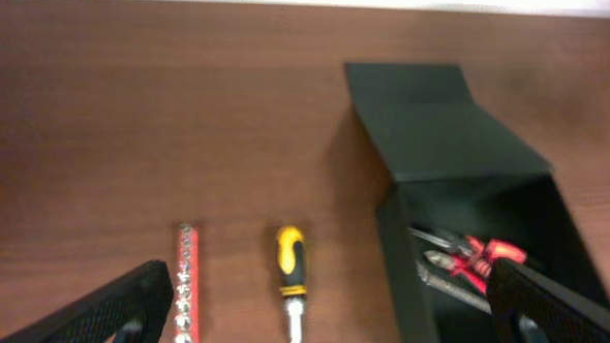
### What's the forward offset of the screwdriver at [291, 236] from the fingertips along the tool axis in millimeters? Digits only.
210

### Is the screwdriver at [291, 236] to the gripper's left or to its right?
left

